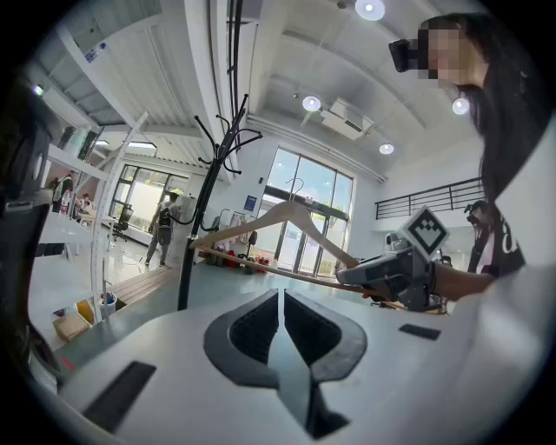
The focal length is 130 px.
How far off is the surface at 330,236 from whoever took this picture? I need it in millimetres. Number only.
4772
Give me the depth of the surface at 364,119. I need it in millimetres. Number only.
3061
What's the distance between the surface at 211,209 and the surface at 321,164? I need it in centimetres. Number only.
428.7
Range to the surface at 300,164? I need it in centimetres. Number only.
458.4
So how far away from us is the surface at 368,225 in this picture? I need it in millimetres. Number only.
4901
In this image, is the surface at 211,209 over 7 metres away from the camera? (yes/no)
No
